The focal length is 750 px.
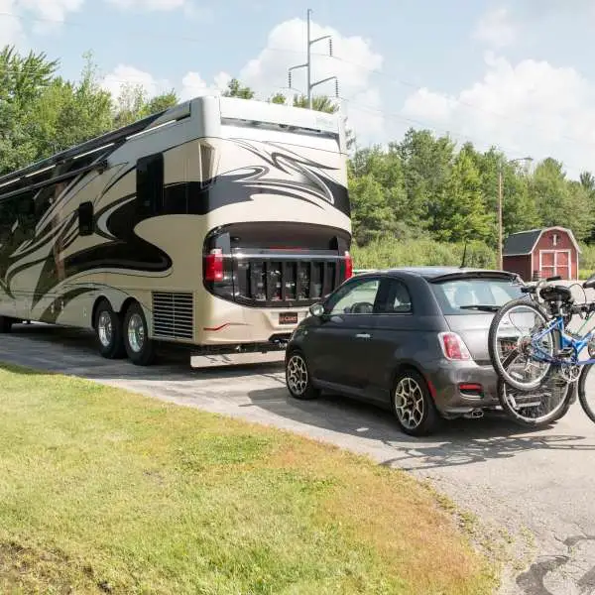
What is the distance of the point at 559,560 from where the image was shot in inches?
166

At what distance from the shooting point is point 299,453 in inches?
239

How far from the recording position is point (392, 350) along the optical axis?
738cm

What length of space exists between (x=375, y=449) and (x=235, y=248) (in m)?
4.80

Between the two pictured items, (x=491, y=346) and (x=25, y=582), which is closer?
(x=25, y=582)

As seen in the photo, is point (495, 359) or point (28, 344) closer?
point (495, 359)

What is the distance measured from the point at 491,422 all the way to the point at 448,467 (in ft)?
5.84

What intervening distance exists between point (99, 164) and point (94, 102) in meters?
48.3

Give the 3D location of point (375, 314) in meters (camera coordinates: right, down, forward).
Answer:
(0.82, 0.18, 7.88)

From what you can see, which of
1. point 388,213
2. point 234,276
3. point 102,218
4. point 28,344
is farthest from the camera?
point 388,213

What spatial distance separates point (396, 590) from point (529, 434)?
12.9ft

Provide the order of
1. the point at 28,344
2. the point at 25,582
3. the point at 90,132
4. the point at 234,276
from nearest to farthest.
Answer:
the point at 25,582
the point at 234,276
the point at 28,344
the point at 90,132

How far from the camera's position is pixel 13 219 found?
16.8 m

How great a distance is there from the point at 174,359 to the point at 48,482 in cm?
801

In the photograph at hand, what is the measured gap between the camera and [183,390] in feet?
33.1

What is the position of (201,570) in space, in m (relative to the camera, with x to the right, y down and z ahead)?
(-0.50, 1.42, 3.90)

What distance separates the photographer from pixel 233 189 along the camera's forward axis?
1073 cm

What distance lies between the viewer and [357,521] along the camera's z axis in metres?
4.54

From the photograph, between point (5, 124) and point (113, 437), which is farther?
point (5, 124)

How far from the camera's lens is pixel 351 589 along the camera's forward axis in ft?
12.0

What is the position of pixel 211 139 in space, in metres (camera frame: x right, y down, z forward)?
(-1.21, -2.24, 10.61)

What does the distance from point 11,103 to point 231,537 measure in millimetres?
48856

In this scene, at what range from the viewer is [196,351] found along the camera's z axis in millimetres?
11102
